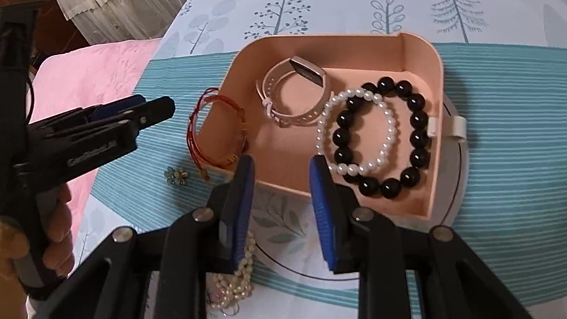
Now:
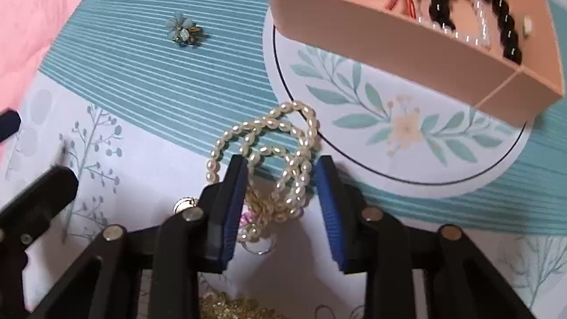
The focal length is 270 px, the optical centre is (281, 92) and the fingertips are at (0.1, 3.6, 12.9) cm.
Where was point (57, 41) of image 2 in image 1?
[99, 173]
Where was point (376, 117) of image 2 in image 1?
[296, 235]
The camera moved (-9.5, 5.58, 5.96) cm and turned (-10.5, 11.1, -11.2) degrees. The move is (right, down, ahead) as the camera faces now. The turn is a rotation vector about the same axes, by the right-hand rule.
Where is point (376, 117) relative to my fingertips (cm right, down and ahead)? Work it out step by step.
Match in image 1: (296, 235)
Lens distortion: large, but it has little effect on this depth
With the camera's turn undone = (296, 235) rotated by (10.5, -11.1, 11.2) degrees = (223, 174)
Parallax in x = 223 - 376 = -153 px
Pixels from centre = 223 - 281 = -58 px
Depth = (focal length × move right - pixels from centre × move ahead) / parallax = (270 × (-9.5) - (-58) × 5.96) / (-153) = (-2565 - (-345.68)) / (-153) = -2219.32 / (-153) = 14.5 cm
Right of the camera ≈ 5.3 cm
Down from the camera ≈ 1.4 cm
Offset = (right, down, depth) - fingertips = (5.3, 1.4, 14.5) - (0.1, 3.6, 12.9) = (5.2, -2.2, 1.6) cm
Between the fingers? no
